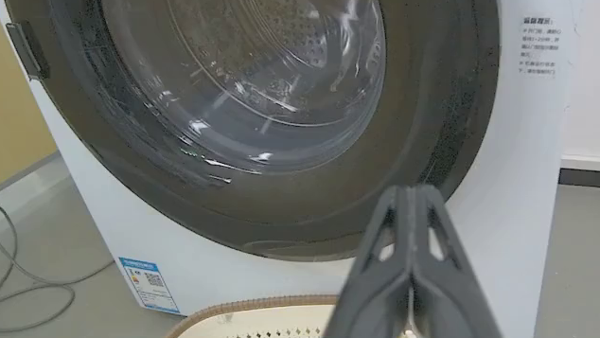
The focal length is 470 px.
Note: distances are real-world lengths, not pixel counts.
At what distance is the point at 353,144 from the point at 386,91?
81mm

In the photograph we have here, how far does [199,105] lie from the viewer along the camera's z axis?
575 millimetres

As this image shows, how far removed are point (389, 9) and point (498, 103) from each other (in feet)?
0.402

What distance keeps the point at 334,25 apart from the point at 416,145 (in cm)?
15.5

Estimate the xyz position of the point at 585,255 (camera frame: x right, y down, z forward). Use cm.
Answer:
(50.3, 15.5, 74.2)

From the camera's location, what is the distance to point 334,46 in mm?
478

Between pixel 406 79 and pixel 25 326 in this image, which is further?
pixel 25 326

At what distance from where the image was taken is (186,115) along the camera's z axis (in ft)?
1.877

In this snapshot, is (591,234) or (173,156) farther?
(591,234)

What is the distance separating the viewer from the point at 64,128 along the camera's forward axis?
635mm

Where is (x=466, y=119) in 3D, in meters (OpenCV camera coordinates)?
(0.131, -0.040, 0.353)

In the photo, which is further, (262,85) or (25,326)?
(25,326)

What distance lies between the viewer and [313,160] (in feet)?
1.685

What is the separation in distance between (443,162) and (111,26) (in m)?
0.375

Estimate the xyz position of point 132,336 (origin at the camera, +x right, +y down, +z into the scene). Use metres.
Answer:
(-0.266, 0.271, 0.812)

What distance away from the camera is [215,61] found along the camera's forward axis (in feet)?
1.795

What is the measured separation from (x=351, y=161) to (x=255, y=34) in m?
0.172

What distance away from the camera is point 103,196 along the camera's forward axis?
26.89 inches

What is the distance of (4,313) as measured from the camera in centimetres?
93.0

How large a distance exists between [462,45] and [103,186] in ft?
1.690

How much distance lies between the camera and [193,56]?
1.815 ft

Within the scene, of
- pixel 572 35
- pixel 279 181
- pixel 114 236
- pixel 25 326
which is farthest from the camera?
pixel 25 326

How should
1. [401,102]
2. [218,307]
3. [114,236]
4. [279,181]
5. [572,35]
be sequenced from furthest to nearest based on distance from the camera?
1. [114,236]
2. [218,307]
3. [279,181]
4. [401,102]
5. [572,35]
